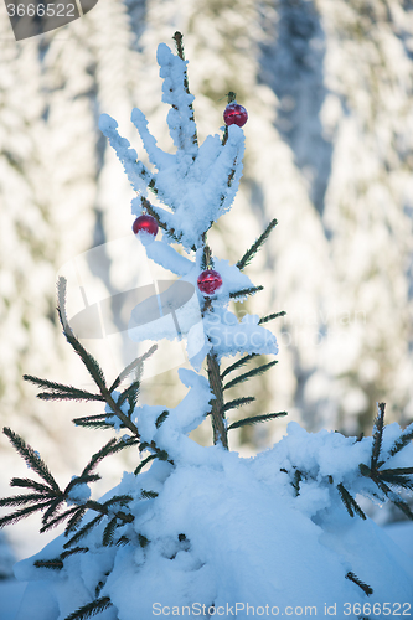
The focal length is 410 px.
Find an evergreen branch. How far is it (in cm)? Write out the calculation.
Position in the image: (185, 81)
Edges: (176, 31), (196, 144)
Size in pixels = sqrt((196 - 176)^2 + (144 - 31)^2) = 115 px
Real size ≈ 26.0 cm
Distance from the camera = focal length * real size / size in pixels = 410 * 26.0 / 115 = 92.7 cm
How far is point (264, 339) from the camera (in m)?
0.91
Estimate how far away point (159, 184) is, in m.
0.93
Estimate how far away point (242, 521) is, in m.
0.77
